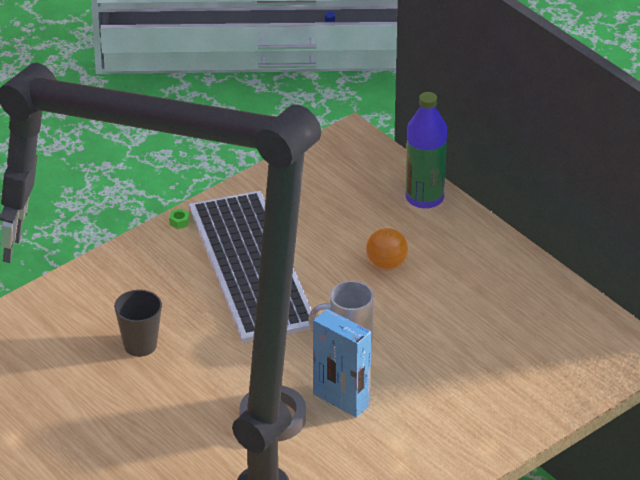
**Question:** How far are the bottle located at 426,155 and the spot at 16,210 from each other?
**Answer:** about 0.83m

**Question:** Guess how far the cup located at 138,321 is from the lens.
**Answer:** about 4.48m

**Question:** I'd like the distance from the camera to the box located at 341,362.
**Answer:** about 4.38m

